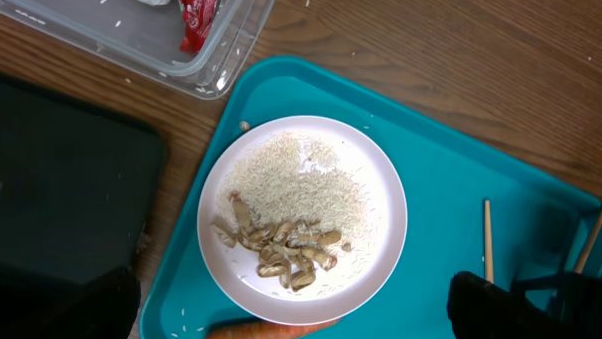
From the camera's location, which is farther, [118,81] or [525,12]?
[525,12]

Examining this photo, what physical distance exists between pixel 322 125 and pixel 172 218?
16.0 cm

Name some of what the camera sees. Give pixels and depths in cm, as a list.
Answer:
- red wrapper (196,12): 24.6 cm

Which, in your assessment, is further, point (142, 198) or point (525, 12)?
point (525, 12)

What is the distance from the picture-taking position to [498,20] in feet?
1.067

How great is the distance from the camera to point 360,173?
11.92 inches

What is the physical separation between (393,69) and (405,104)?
3.6cm

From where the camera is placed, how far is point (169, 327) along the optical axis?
0.964 ft

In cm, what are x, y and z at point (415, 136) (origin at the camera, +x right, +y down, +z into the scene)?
(11.1, -3.2, 31.7)

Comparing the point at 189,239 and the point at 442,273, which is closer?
the point at 189,239

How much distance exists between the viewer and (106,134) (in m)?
0.277

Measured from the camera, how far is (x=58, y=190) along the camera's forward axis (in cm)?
27.3

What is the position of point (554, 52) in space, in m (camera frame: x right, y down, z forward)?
(0.261, -0.120, 0.335)

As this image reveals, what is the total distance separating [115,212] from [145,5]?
0.181m

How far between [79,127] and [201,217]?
130 mm

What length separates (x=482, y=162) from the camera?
1.067 ft

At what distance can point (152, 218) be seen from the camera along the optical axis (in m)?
0.290

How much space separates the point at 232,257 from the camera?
0.959ft
